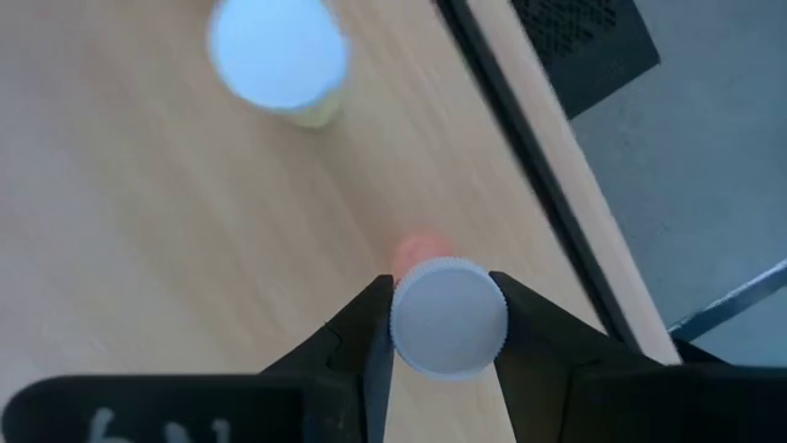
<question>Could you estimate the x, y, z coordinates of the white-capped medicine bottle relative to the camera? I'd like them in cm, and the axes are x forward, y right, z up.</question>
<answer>[8.6, 1.1, -2.0]</answer>
